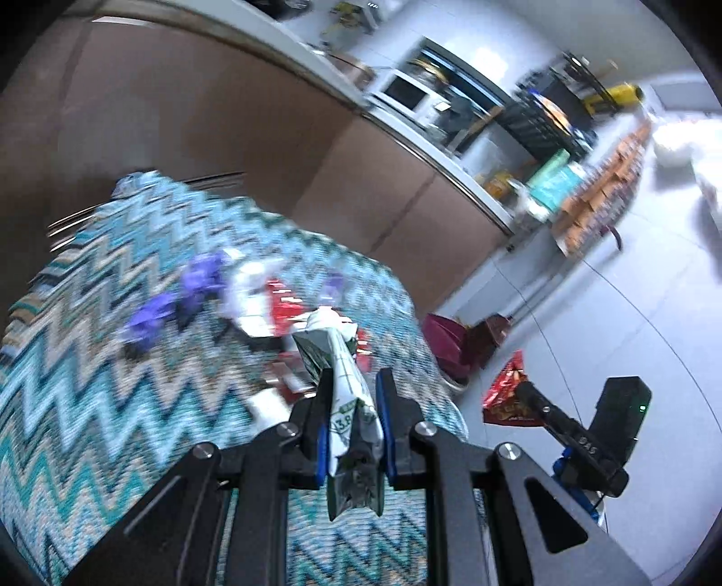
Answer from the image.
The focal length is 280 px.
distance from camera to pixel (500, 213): 108.5 centimeters.
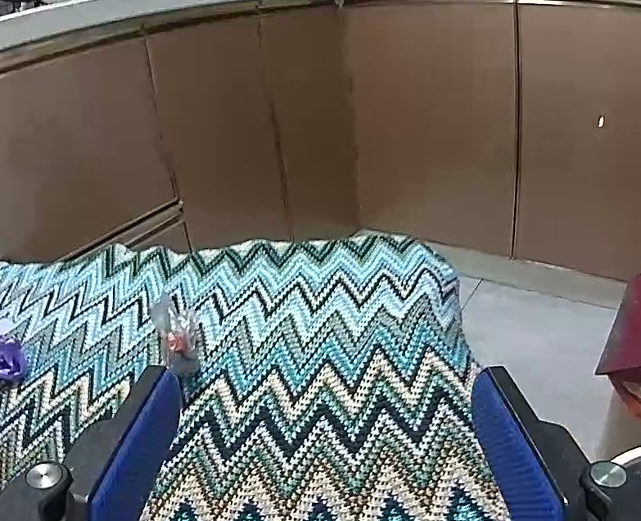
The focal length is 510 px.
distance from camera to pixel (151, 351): 43.6 centimeters.
